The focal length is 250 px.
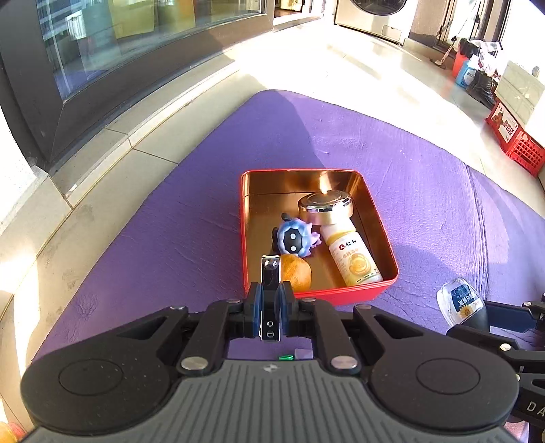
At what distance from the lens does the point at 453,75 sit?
1.160 m

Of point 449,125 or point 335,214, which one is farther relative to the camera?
point 449,125

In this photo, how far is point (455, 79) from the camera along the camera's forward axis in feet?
3.599

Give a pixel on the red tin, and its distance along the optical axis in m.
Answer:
(358, 295), 0.282 m

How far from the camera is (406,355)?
0.061 metres

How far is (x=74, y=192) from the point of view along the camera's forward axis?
0.370 m

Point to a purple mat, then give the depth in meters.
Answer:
(164, 239), 0.341 meters

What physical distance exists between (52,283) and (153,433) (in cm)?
41.9

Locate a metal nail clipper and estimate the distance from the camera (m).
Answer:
(271,273), 0.146 m

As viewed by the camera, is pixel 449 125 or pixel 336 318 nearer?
pixel 336 318

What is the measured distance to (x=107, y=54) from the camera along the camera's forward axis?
0.404 metres

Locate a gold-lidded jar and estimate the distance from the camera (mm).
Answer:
(325, 206), 307 mm

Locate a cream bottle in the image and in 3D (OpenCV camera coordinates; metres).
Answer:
(354, 259), at (0.100, 0.034, 0.286)

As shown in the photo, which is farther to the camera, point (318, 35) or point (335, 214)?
point (318, 35)

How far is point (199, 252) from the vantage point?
333 mm

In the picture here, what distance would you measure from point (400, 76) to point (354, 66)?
236 mm

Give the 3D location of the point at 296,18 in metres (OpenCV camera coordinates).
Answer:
(0.169, -1.274, 1.159)

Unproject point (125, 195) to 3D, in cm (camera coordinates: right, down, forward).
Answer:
(-25.4, -6.2, 40.5)

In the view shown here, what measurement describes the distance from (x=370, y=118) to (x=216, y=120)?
0.374 metres

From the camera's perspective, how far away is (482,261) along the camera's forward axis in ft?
1.159

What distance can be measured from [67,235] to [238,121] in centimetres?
40.6

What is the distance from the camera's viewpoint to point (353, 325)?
3.55 inches
